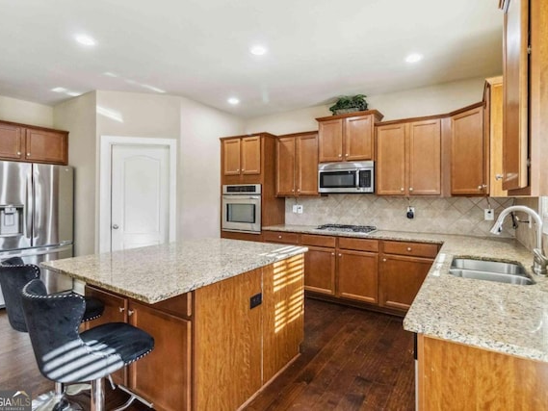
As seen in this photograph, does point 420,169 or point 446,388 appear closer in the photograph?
point 446,388

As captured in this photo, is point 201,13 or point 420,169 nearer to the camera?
point 201,13

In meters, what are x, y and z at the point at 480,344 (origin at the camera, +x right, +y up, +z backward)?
(0.64, -0.43, -0.90)

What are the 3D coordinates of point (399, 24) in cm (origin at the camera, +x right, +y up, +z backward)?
(98, 142, -230)

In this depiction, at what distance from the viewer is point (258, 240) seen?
4.20m

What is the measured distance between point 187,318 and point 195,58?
8.15ft

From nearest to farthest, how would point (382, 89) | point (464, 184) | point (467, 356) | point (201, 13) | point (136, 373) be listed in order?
point (467, 356) → point (136, 373) → point (201, 13) → point (464, 184) → point (382, 89)

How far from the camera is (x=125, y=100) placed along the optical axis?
12.7 feet

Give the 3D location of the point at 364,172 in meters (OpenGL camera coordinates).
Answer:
(1.10, 0.40, -3.58)

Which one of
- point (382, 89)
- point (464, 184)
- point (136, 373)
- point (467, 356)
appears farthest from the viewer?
point (382, 89)

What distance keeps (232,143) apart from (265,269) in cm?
290

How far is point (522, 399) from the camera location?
0.90 metres

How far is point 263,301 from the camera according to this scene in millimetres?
1969

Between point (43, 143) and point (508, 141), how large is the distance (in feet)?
16.3

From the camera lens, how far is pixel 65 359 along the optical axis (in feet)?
4.12

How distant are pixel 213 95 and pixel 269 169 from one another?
4.11ft

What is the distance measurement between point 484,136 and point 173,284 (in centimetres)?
285

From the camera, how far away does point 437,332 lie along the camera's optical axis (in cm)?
96

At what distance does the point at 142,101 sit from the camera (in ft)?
12.8

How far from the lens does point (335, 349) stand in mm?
2526

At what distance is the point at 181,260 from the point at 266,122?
3477 millimetres

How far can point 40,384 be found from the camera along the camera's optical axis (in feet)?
6.74

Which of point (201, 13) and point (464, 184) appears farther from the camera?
point (464, 184)
